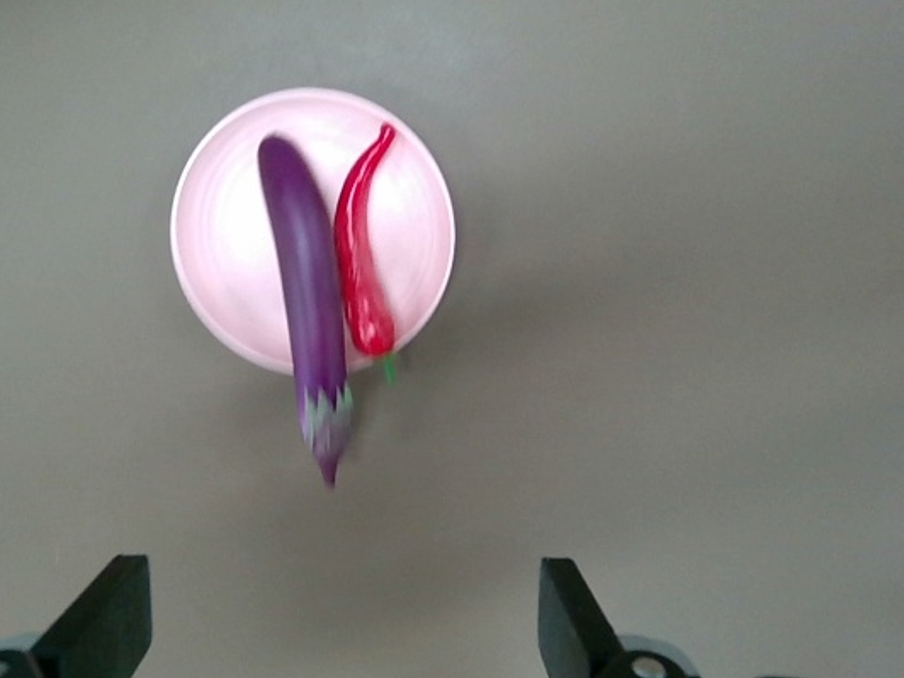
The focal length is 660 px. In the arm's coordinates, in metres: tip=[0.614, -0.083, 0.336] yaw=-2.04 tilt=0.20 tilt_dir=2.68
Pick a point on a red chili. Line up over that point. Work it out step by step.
Red chili: at (371, 323)
Going straight down, the gripper lands at: (373, 285)
Offset right in the picture ≈ -0.002 m
Offset up in the picture ≈ -0.025 m
Picture right, in the arm's axes = (cos(yaw), sin(yaw)) = (cos(-2.04), sin(-2.04)) = (-0.452, -0.892)
Picture up, in the arm's axes = (-sin(yaw), cos(yaw)) = (0.892, -0.452)
Move = offset right × picture right + offset up × picture up = -0.002 × (-0.452, -0.892) + (-0.025) × (0.892, -0.452) = (-0.021, 0.013) m
New position = tip + move = (0.614, -0.083) + (-0.021, 0.013) = (0.593, -0.070) m
Length of the move = √((-0.021)² + 0.013²) = 0.025 m
Lined up before the move (within 0.02 m)? 0.025 ≥ 0.02, so no
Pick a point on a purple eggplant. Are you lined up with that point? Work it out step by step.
Purple eggplant: at (299, 218)
Going straight down, the gripper lands at: (373, 285)
Offset right in the picture ≈ -0.046 m
Offset up in the picture ≈ 0.052 m
Picture right, in the arm's axes = (cos(yaw), sin(yaw)) = (cos(-2.04), sin(-2.04)) = (-0.452, -0.892)
Picture up, in the arm's axes = (-sin(yaw), cos(yaw)) = (0.892, -0.452)
Move = offset right × picture right + offset up × picture up = -0.046 × (-0.452, -0.892) + 0.052 × (0.892, -0.452) = (0.067, 0.018) m
New position = tip + move = (0.614, -0.083) + (0.067, 0.018) = (0.681, -0.065) m
Length of the move = √(0.067² + 0.018²) = 0.069 m
Lined up (within 0.02 m)? 0.069 ≥ 0.02, so no
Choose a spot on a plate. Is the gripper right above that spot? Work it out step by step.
Plate: at (223, 243)
Going straight down, the gripper lands at: (373, 285)
Offset right in the picture ≈ -0.108 m
Offset up in the picture ≈ 0.029 m
Picture right, in the arm's axes = (cos(yaw), sin(yaw)) = (cos(-2.04), sin(-2.04)) = (-0.452, -0.892)
Picture up, in the arm's axes = (-sin(yaw), cos(yaw)) = (0.892, -0.452)
Move = offset right × picture right + offset up × picture up = -0.108 × (-0.452, -0.892) + 0.029 × (0.892, -0.452) = (0.075, 0.083) m
New position = tip + move = (0.614, -0.083) + (0.075, 0.083) = (0.689, 0.000) m
Length of the move = √(0.075² + 0.083²) = 0.112 m
Lined up (within 0.02 m)? 0.112 ≥ 0.02, so no
